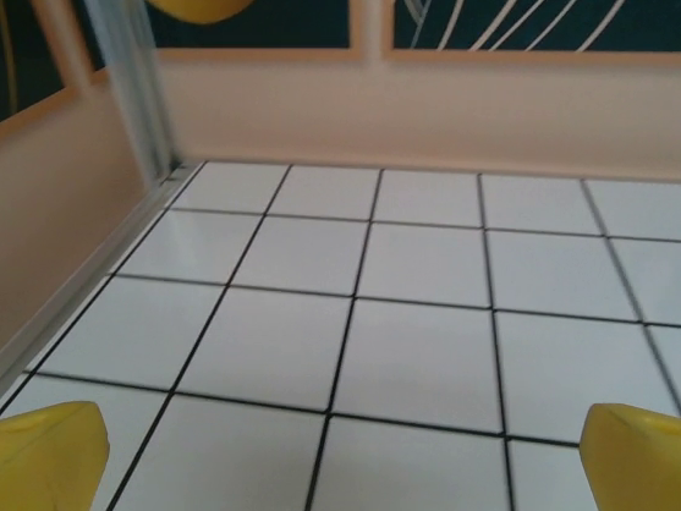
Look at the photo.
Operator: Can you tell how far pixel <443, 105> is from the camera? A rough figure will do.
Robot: Approx. 20 in.
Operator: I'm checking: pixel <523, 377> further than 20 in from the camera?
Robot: No.
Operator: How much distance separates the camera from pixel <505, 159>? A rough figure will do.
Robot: Approx. 21 in.
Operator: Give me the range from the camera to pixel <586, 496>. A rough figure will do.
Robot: Approx. 9 in.
